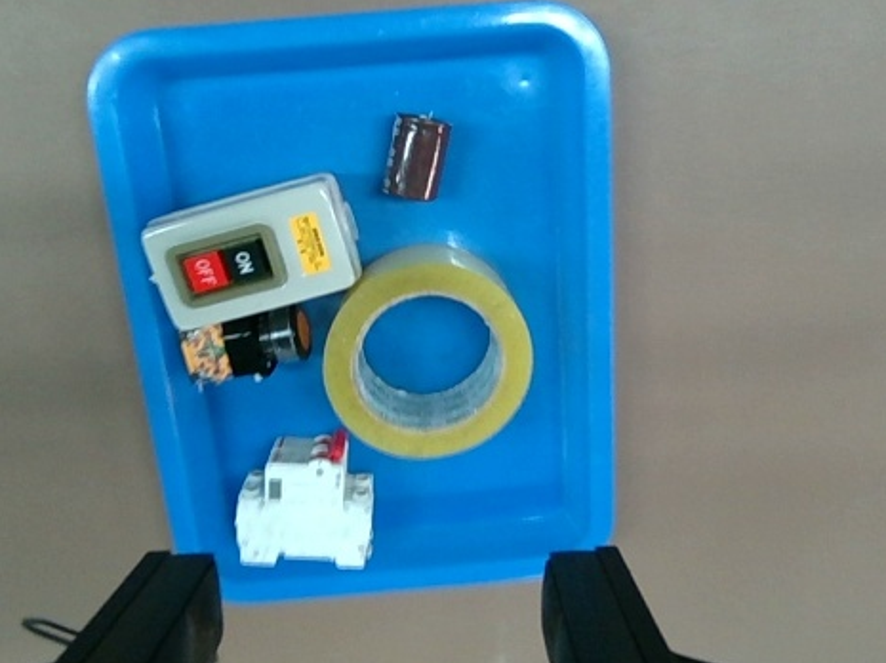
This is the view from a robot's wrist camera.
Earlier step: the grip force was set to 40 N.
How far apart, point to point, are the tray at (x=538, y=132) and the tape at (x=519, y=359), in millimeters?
125

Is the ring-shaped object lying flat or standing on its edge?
Lying flat

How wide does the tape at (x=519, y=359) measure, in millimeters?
110

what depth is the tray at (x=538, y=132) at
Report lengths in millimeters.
407

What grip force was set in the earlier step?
The grip force was set to 40 N.

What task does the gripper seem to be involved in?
It seems to be picking up or placing items in a blue tray.

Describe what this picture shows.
A blue tray on a brownish surface holds a roll of tape, a grey ON/OFF switch box, a white electrical part with a red lever, a dark brown cylinder and a black cylindrical part, with two black gripper fingers at the bottom edge.

